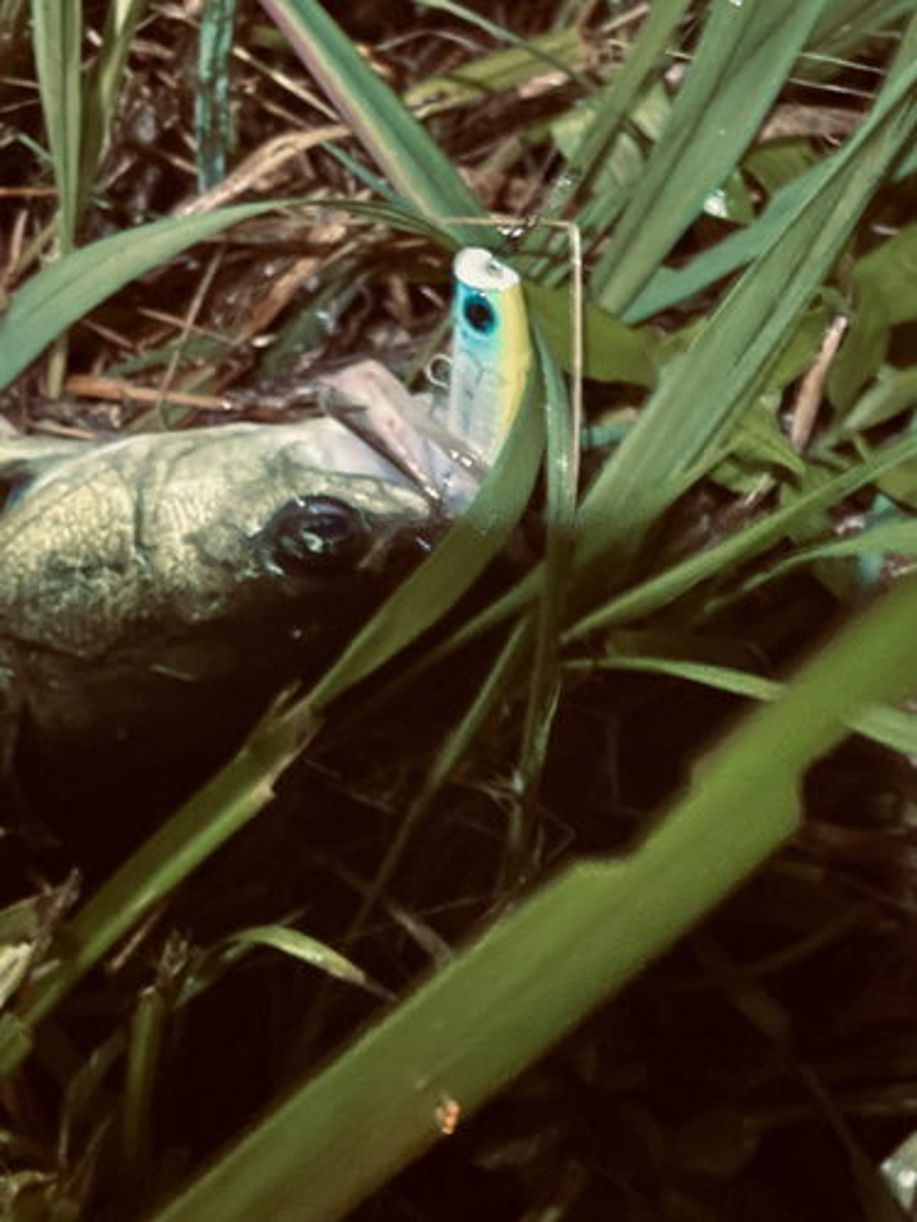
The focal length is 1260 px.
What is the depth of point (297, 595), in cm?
20.3
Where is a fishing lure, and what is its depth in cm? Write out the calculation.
Location: (487, 353)
Opposite edges: (485, 460), (487, 250)
Apparent size = sqrt((487 - 485)**2 + (460 - 250)**2) = 210 px
Physical size ~ 3.5 cm
Depth = focal length * physical size / apparent size = 1260 * 3.5 / 210 = 21.0 cm
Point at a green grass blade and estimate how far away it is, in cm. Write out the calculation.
Location: (548, 604)
Opposite edges: (519, 878), (544, 340)
Apparent size = sqrt((544 - 519)**2 + (878 - 340)**2) = 539 px
Physical size ~ 8.5 cm
Depth = focal length * physical size / apparent size = 1260 * 8.5 / 539 = 19.9 cm
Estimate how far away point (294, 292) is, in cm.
25.9
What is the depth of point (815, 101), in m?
0.249
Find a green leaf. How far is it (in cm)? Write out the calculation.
Location: (497, 72)
Opposite edges: (404, 103), (583, 40)
Apparent size = sqrt((583 - 404)**2 + (103 - 40)**2) = 190 px
Physical size ~ 3.7 cm
Depth = focal length * physical size / apparent size = 1260 * 3.7 / 190 = 24.5 cm
